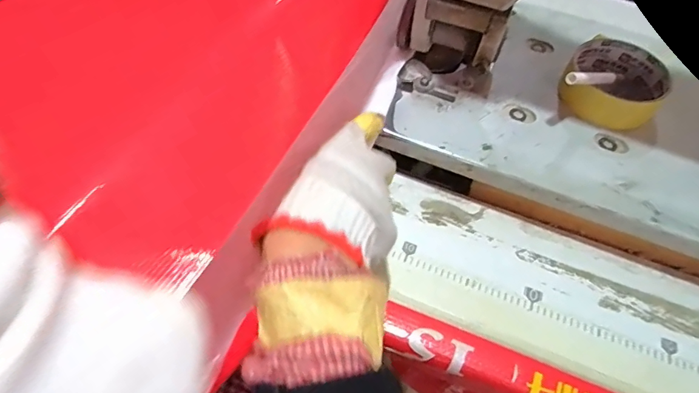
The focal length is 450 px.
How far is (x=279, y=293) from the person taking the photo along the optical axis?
21.9 cm

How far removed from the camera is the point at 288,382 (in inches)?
8.21

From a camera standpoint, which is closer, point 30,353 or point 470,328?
point 30,353

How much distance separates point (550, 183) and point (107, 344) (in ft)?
1.031

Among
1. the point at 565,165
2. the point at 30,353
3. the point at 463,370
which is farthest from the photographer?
the point at 565,165

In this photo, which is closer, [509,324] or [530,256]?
[509,324]

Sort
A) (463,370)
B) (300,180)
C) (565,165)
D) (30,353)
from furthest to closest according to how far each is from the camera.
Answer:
(565,165)
(463,370)
(300,180)
(30,353)

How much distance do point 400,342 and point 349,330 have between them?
0.123 m

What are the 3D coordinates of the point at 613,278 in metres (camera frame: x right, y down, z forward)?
(0.211, 0.066, 0.361)

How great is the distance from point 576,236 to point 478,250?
0.290 feet

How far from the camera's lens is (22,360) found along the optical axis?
0.349 ft

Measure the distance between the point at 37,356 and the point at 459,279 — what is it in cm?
29.2

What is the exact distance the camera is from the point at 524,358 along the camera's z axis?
0.318 meters

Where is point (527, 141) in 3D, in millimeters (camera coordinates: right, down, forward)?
(145, -45, 367)

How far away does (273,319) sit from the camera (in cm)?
21.9

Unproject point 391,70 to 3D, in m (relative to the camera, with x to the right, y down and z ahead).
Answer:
(0.036, -0.111, 0.396)

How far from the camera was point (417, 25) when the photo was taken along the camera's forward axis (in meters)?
0.377

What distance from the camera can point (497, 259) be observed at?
364 millimetres

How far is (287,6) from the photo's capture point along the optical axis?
0.288 metres

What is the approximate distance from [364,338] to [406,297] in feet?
0.417

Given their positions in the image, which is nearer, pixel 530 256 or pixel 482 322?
pixel 482 322

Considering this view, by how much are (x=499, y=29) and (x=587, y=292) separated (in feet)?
0.704

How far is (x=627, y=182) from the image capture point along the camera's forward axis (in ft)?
1.140
